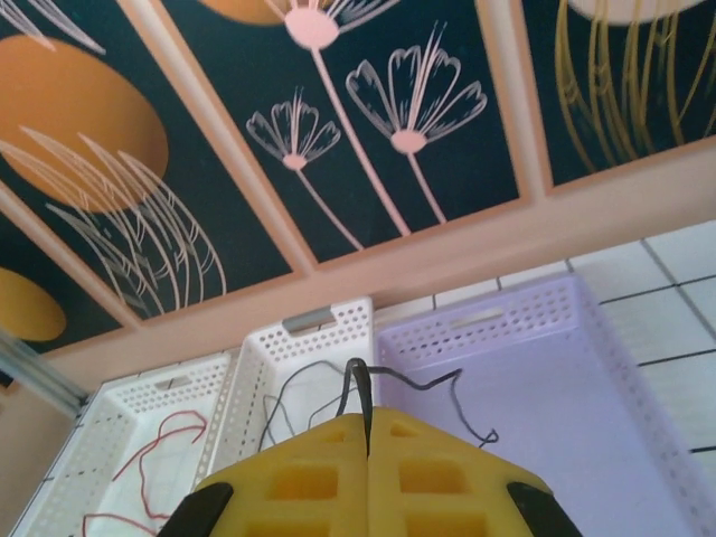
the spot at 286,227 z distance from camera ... 64.3 centimeters
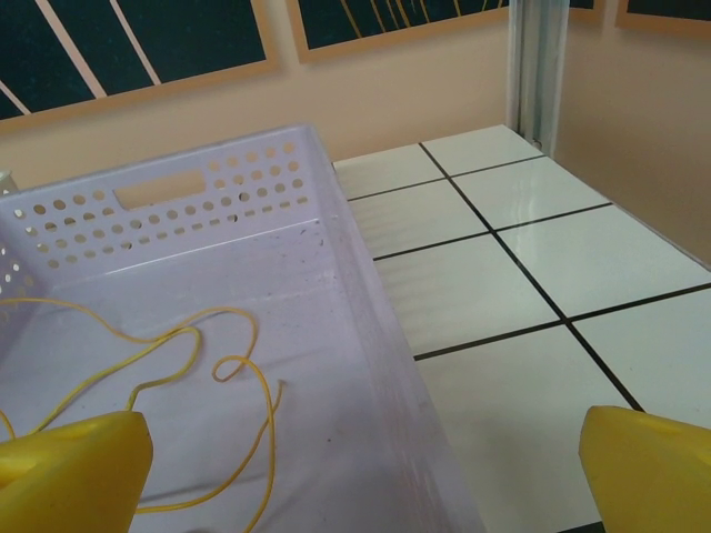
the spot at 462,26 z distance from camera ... 44.3 centimeters
